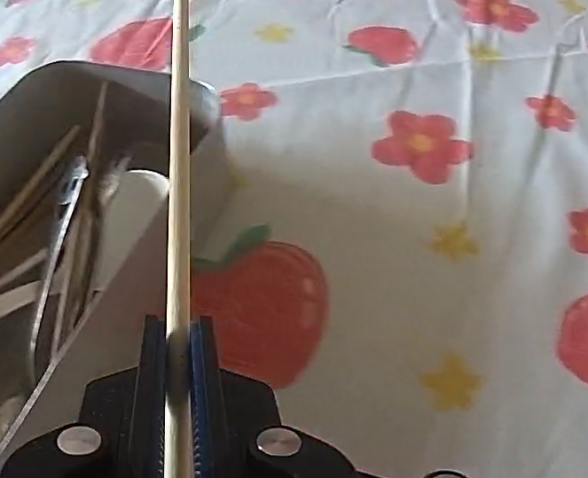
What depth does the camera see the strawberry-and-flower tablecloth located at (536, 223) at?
Around 264 millimeters.
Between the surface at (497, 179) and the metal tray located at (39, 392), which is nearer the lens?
That's the metal tray located at (39, 392).
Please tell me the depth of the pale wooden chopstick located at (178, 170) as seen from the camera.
144 millimeters from the camera.
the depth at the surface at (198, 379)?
It's about 98 millimeters away.
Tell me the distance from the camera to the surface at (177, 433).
It's roughly 112 millimeters from the lens.
